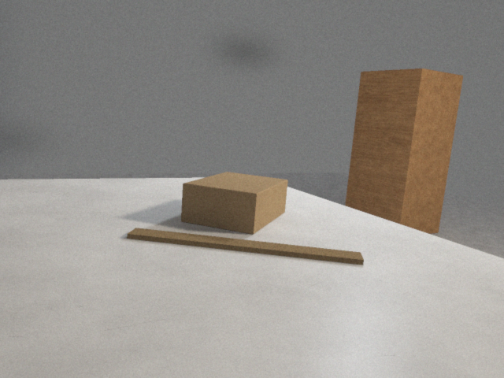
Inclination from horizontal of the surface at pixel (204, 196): 90°
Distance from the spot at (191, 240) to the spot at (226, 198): 6.5 cm
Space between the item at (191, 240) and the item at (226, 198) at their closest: 3.1 cm
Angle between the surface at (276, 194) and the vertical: 0°
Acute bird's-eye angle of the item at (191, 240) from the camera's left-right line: 7°
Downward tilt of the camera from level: 10°
